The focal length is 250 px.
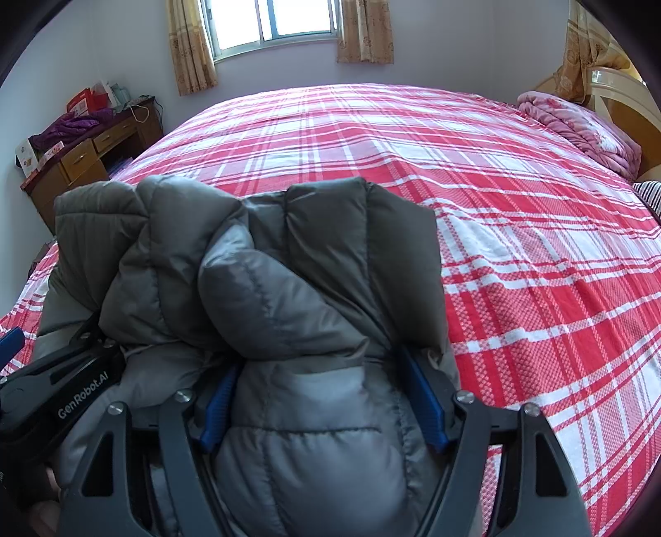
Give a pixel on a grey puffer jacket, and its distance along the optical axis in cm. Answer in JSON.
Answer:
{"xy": [288, 269], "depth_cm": 10.0}

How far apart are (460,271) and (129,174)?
1.922 feet

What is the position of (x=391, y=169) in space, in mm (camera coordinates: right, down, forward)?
(73, -117, 239)

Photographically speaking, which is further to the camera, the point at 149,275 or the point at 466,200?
the point at 466,200

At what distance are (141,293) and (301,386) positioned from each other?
3.14 inches

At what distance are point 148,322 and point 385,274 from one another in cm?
10.9

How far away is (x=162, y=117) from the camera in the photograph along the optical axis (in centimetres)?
149.6

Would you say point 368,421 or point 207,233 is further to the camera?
point 207,233

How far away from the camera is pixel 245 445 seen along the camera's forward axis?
0.070m

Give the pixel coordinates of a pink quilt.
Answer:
(578,129)

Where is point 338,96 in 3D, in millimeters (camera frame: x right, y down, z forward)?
(48, -532, 583)

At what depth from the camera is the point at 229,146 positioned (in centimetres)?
35.8

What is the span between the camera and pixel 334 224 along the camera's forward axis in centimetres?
10.7

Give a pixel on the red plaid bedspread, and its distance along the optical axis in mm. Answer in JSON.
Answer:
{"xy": [517, 248], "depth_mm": 157}

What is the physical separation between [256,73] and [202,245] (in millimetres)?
2027

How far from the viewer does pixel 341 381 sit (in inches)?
3.36

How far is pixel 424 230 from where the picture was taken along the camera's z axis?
0.104 meters

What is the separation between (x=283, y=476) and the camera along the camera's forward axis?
6.3cm

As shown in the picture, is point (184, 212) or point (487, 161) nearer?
point (184, 212)

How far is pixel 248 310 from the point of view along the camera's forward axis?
86 millimetres
